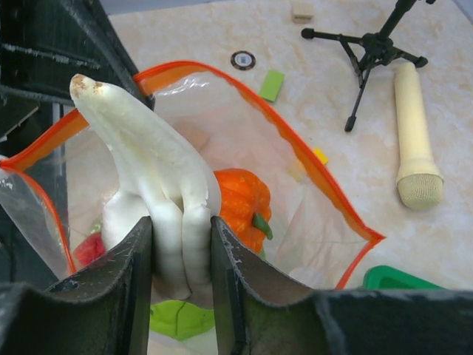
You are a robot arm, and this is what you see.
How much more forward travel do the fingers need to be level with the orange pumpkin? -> About 5.8 centimetres
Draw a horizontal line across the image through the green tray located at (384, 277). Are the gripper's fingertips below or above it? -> Above
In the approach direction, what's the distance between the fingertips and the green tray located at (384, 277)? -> About 4.7 centimetres
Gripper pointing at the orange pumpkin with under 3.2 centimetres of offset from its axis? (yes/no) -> No
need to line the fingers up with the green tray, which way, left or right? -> Right
